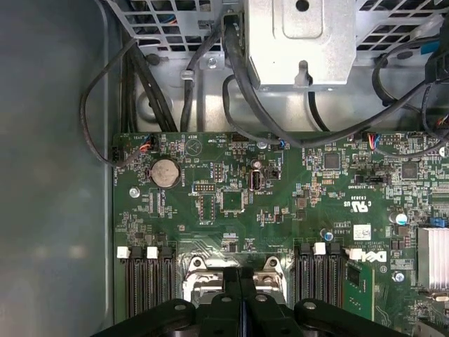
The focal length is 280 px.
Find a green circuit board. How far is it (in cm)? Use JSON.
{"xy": [243, 201], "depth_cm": 20.6}
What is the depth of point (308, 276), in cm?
20.2
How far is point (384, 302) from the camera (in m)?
0.204
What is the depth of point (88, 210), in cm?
17.5
